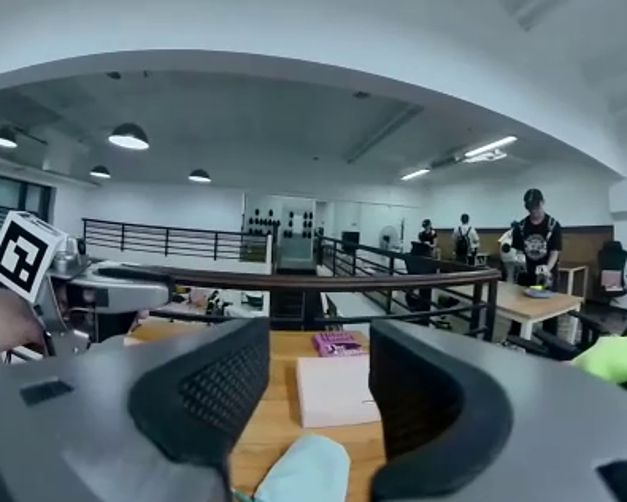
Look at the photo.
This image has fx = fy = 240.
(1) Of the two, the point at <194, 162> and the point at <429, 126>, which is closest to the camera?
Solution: point at <429, 126>
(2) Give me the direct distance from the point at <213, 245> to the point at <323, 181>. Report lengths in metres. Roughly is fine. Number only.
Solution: 3.3
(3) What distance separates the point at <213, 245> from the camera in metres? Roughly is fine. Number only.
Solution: 6.1
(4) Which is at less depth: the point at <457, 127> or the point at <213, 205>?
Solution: point at <457, 127>
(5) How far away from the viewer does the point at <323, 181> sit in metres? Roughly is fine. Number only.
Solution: 5.9
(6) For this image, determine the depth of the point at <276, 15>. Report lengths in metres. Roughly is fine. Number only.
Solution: 0.9
